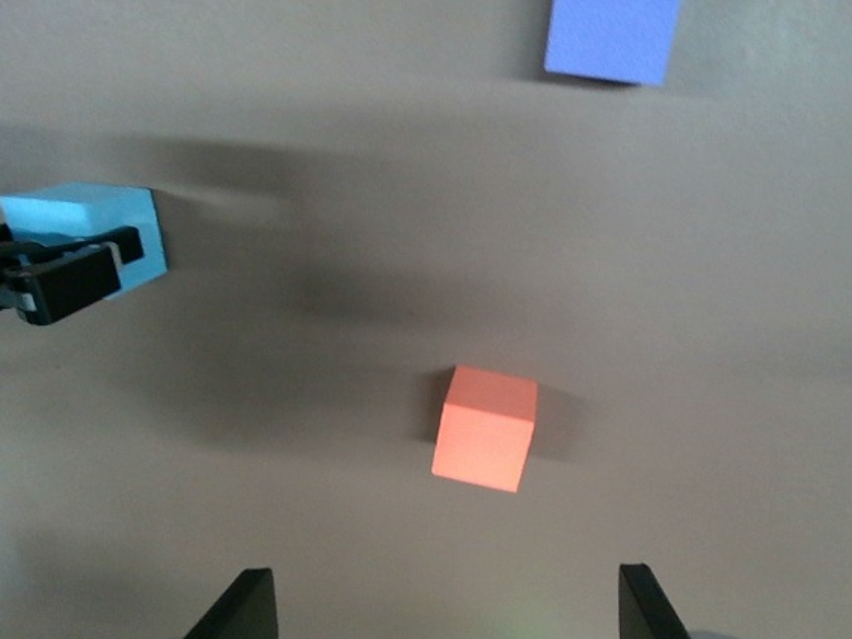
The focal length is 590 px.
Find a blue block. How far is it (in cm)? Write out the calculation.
Location: (619, 41)
Edges: (549, 36), (671, 43)
Size in pixels = sqrt((671 - 549)^2 + (43 - 36)^2) = 122 px
True size: about 5.9 cm
Depth = focal length * true size / size in pixels = 590 * 5.9 / 122 = 28.5 cm
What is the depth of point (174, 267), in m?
0.430
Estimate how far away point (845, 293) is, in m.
0.387
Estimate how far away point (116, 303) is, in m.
0.450
